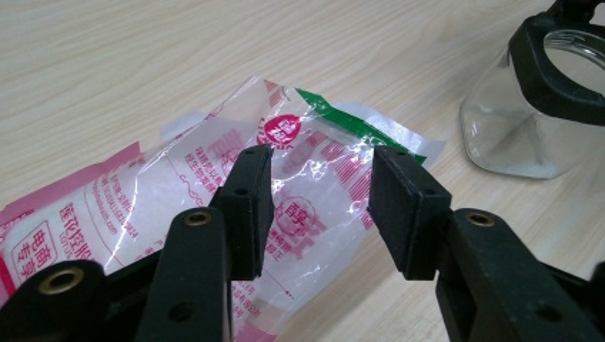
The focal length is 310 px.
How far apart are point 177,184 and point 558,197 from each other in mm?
263

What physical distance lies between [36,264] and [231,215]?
107 mm

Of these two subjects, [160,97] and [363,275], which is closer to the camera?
[363,275]

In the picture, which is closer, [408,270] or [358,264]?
[408,270]

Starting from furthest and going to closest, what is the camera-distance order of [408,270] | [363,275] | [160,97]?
[160,97], [363,275], [408,270]

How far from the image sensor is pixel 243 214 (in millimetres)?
79

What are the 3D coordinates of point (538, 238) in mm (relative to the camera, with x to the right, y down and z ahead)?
(161, 46, 209)

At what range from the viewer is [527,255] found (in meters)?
0.06

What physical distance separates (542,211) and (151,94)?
0.30 meters

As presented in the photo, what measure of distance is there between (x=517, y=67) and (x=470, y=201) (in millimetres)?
91

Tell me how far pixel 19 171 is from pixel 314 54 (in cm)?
23.4

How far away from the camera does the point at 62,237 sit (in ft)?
0.44

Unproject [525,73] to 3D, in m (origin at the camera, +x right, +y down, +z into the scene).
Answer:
(0.129, -0.056, 0.177)

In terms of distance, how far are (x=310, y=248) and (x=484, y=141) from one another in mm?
178

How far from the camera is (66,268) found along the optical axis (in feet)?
0.20

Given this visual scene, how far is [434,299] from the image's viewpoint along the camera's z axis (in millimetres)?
183

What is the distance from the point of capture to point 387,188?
9.6 centimetres

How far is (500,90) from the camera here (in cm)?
27.4

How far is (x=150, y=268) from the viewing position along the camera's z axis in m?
0.07

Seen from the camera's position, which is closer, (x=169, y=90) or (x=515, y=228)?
(x=515, y=228)

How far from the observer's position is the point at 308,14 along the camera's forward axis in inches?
12.09

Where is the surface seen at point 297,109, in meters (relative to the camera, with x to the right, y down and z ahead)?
(-0.003, -0.038, 0.187)

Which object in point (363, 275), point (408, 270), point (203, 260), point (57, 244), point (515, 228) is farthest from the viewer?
point (515, 228)
